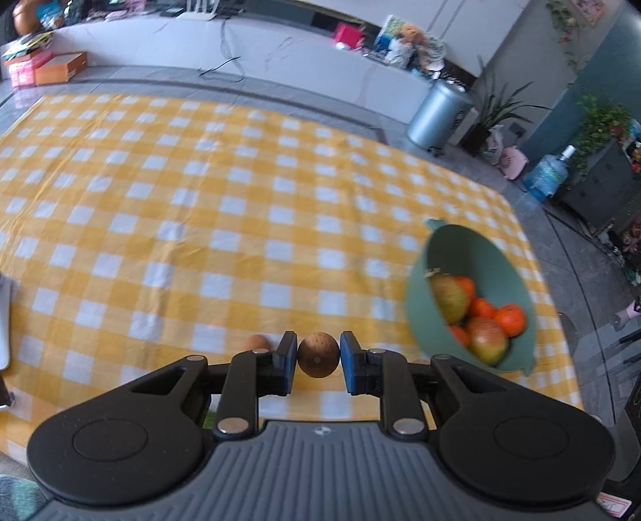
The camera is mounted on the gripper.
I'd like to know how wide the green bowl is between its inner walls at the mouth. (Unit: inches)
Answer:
8 inches.
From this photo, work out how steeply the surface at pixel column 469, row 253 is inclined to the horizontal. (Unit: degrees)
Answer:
72 deg.
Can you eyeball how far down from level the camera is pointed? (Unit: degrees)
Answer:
51 deg.
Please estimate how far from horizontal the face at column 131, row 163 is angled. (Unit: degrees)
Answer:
0 deg.
